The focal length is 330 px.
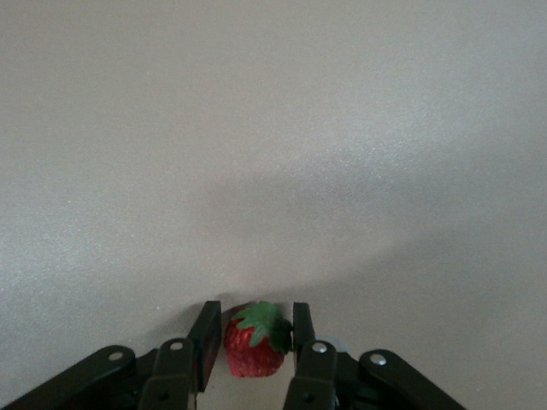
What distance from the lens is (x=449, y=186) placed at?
18.6cm

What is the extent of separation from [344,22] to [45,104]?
158mm

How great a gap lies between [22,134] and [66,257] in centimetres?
6.1

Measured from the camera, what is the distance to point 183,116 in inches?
6.48

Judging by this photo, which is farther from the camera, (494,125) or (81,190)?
(494,125)

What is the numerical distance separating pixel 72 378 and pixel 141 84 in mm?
129

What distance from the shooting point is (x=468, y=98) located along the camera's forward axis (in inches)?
7.53

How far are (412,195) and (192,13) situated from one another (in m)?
0.151

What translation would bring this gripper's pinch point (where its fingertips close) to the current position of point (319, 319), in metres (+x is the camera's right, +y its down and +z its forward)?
(0.032, -0.005, 0.006)

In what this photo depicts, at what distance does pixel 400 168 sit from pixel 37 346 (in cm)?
19.9

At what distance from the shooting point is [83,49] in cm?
15.9

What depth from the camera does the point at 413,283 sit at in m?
0.180

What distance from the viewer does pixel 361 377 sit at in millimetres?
108

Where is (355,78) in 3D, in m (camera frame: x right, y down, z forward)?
(0.044, -0.071, 0.180)

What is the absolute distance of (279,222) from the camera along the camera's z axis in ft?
0.556

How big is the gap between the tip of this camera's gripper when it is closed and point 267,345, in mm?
19

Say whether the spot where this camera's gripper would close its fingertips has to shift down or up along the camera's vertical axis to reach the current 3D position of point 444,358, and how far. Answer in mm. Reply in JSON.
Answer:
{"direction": "down", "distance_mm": 20}

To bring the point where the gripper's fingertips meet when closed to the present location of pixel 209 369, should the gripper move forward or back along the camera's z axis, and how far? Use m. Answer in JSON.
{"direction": "back", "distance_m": 0.024}

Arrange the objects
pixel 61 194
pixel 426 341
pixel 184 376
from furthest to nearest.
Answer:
pixel 426 341 > pixel 61 194 > pixel 184 376

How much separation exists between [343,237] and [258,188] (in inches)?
2.02

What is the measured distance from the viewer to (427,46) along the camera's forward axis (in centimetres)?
18.9

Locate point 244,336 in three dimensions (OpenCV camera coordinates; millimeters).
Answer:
(-14, 56, 146)

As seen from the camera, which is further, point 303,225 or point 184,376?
point 303,225

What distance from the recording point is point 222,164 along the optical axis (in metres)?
0.166

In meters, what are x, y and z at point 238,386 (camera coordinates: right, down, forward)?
(-0.018, 0.088, 0.162)

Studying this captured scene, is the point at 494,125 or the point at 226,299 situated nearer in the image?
the point at 226,299

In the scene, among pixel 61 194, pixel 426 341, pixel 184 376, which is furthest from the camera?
pixel 426 341
